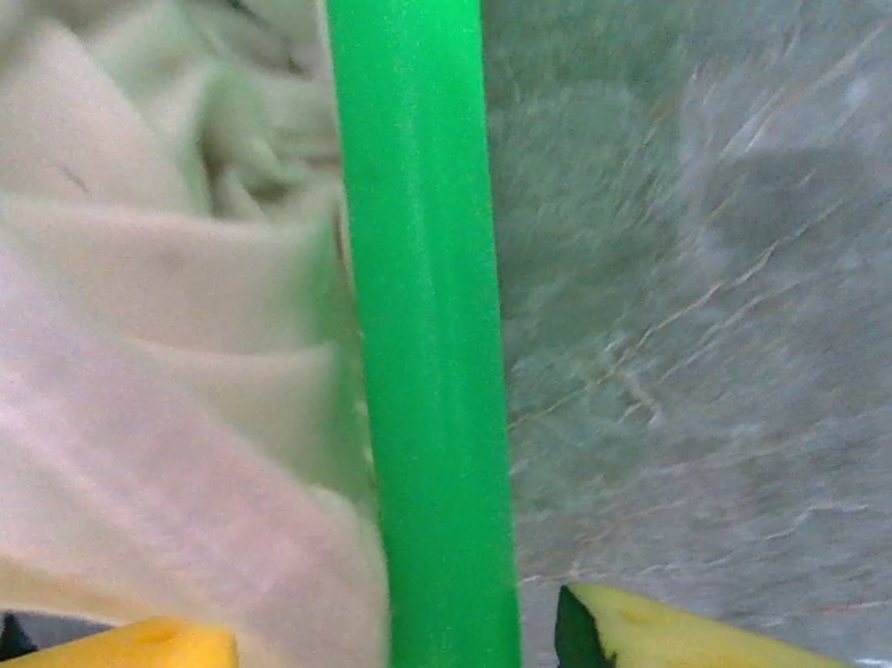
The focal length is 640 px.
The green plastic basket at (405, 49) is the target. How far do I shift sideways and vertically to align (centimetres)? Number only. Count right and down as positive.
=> [0.1, -7.4]
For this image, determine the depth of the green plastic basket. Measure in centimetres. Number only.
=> 5.7
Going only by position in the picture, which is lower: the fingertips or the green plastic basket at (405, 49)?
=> the fingertips
